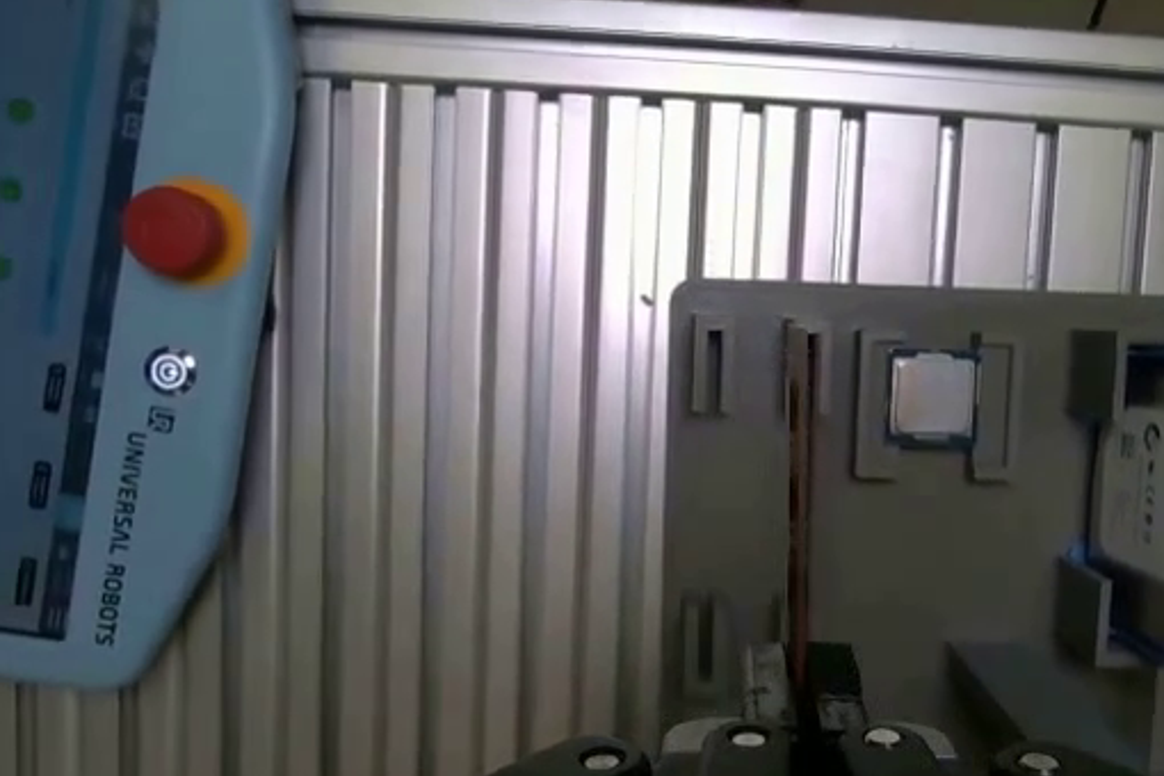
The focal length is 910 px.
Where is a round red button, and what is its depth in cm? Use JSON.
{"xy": [176, 236], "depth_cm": 29.5}
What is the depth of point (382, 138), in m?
0.34
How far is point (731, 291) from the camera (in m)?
0.35
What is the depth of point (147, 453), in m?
0.32
